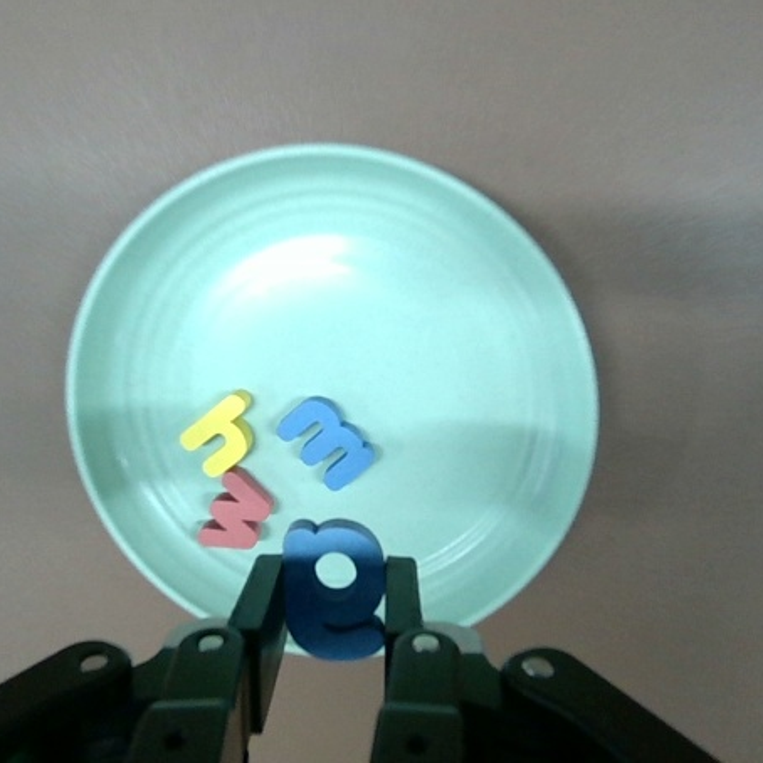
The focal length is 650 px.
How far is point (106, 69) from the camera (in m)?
0.248
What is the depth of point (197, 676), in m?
0.110
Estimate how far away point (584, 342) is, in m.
0.227
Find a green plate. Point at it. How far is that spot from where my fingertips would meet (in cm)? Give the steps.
Where the fingertips would meet: pixel (334, 613), depth ≈ 16.4 cm
Green plate: pixel (342, 274), depth ≈ 25.3 cm
Forward = object depth - fingertip depth = 25.3 - 16.4 = 8.9 cm
Right of the fingertips ≈ -0.2 cm
Down from the fingertips ≈ -9.8 cm
Total distance = sqrt(forward^2 + right^2 + down^2) = sqrt(8.9^2 + (-0.2)^2 + (-9.8)^2) = 13.2 cm
